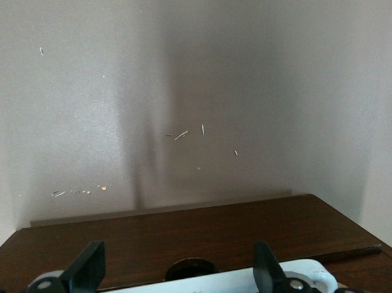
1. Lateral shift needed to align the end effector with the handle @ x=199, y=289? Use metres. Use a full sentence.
With respect to the gripper tips, the lateral displacement of the handle @ x=199, y=289 is 0.013 metres right.
